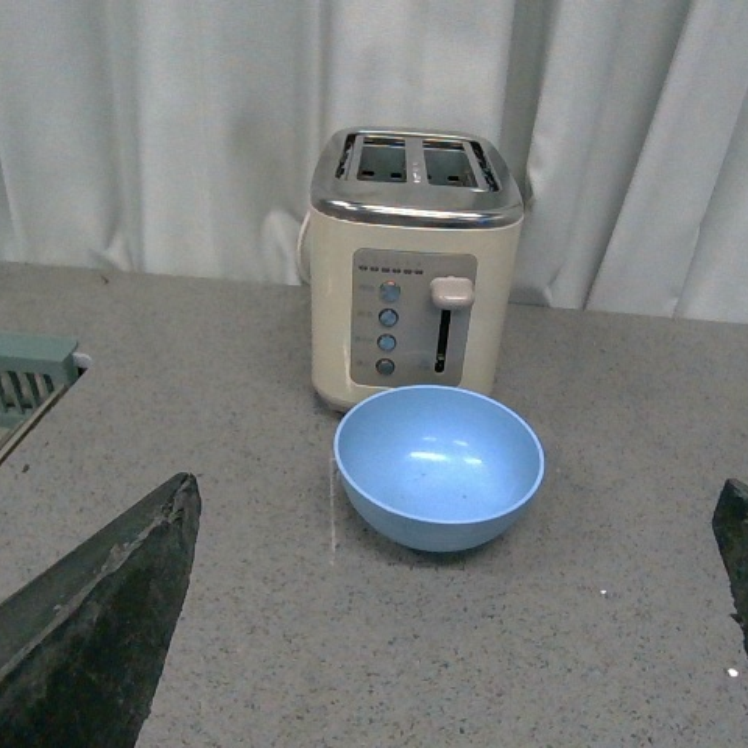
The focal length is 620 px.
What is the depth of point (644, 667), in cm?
33.9
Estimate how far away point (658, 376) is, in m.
0.61
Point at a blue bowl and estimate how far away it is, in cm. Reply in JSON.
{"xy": [441, 466], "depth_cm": 46.0}
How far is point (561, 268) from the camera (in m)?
0.69
